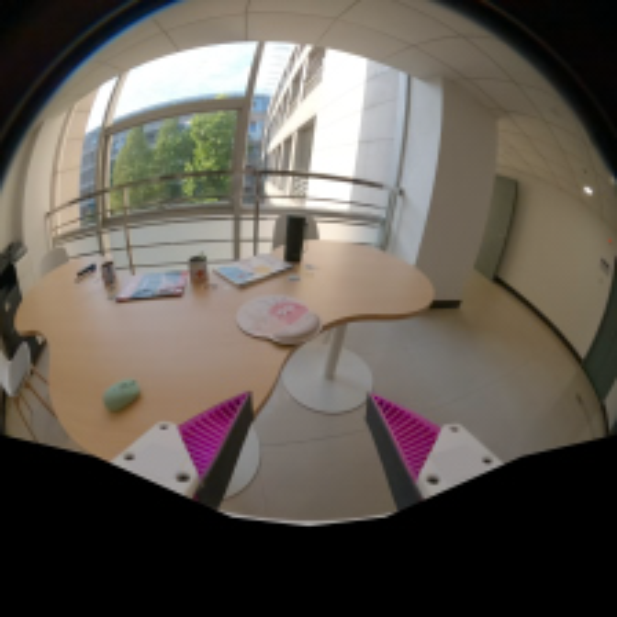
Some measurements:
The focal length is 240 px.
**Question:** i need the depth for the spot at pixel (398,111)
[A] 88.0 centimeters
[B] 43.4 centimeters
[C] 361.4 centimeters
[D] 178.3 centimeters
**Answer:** [D] 178.3 centimeters

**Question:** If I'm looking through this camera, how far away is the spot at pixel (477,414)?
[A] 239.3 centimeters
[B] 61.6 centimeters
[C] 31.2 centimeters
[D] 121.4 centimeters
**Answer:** [D] 121.4 centimeters

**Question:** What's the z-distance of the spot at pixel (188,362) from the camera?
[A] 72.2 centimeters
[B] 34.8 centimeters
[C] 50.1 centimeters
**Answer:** [C] 50.1 centimeters

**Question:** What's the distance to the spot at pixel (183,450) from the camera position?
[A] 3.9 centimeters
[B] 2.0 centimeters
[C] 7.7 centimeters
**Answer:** [C] 7.7 centimeters

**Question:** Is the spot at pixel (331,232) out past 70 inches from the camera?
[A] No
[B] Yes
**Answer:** [B] Yes

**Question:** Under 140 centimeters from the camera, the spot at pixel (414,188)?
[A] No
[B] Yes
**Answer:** [A] No

